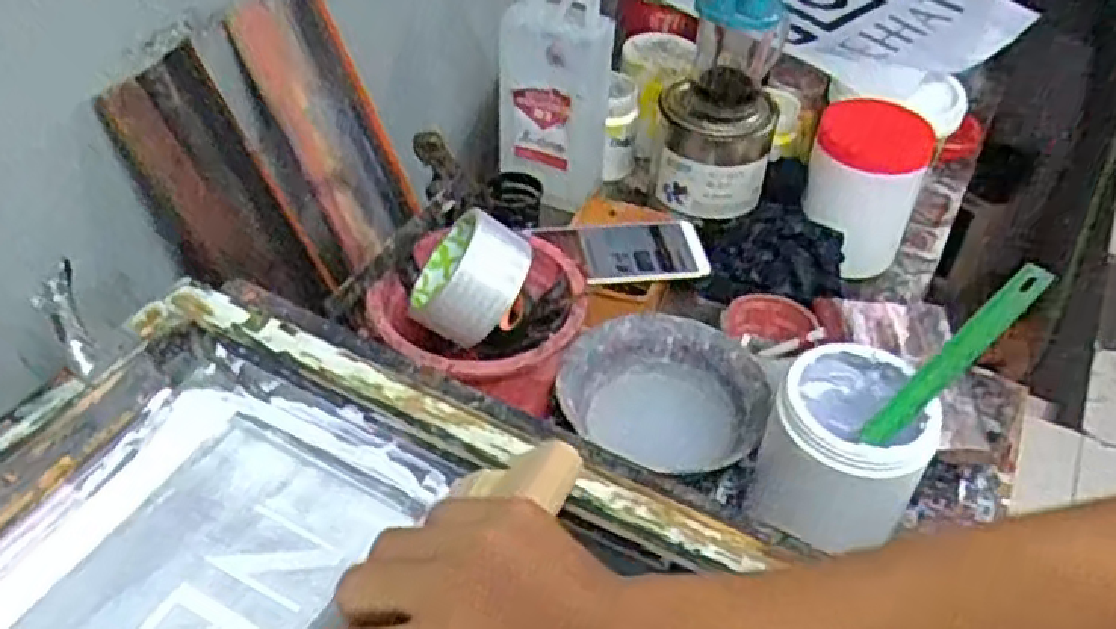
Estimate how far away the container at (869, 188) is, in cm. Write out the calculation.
Edge pixels: (908, 107), (842, 277)
Actual span ≈ 17.0 cm
Span in pixels = √((908 - 842)² + (277 - 107)²) = 182 px
Focal length ≈ 940 px
Depth = focal length × actual span / span in pixels = 940 × 17.0 / 182 = 87.8 cm
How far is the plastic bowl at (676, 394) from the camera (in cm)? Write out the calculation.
Edge pixels: (554, 392), (771, 392)
Actual span ≈ 16.7 cm
Span in pixels = 771 - 554 = 217 px
Depth = focal length × actual span / span in pixels = 940 × 16.7 / 217 = 72.3 cm
